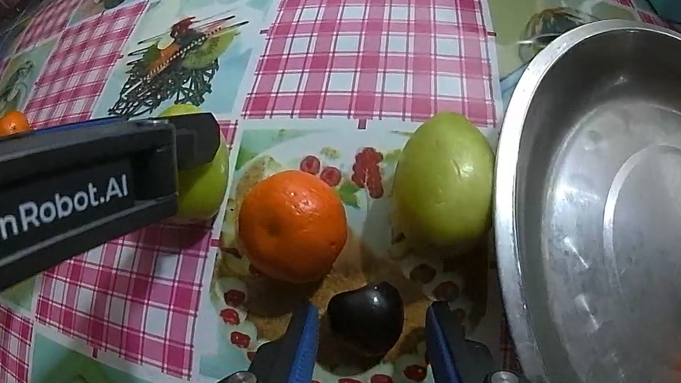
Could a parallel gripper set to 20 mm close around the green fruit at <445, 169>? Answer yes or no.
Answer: no
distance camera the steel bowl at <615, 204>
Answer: about 141 mm
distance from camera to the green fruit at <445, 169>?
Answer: about 115 mm
